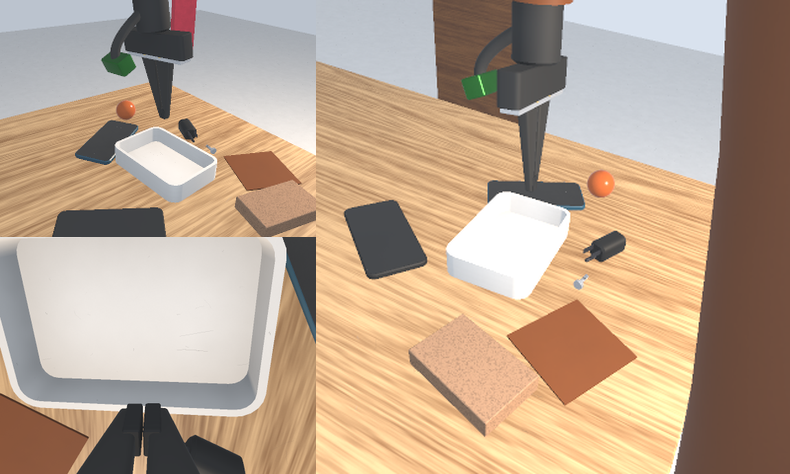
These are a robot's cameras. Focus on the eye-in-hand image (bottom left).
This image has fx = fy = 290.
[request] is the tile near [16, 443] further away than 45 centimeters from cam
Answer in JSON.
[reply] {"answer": false}
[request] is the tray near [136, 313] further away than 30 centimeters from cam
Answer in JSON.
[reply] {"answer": false}
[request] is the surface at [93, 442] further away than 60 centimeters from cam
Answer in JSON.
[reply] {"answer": false}
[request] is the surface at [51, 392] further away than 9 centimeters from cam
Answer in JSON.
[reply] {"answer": true}
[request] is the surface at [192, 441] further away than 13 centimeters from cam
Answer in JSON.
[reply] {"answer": true}
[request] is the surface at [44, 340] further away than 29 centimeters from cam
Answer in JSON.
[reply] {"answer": false}
